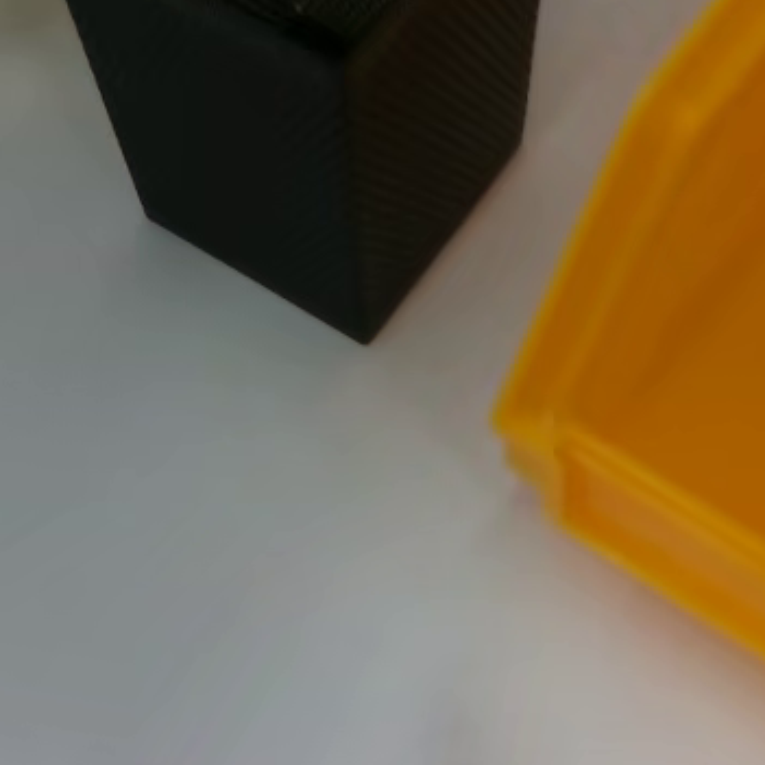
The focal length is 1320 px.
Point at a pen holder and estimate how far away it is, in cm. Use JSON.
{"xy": [314, 103], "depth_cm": 23.8}
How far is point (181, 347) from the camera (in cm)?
32.9
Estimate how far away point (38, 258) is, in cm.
34.3
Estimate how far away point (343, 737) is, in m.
0.291
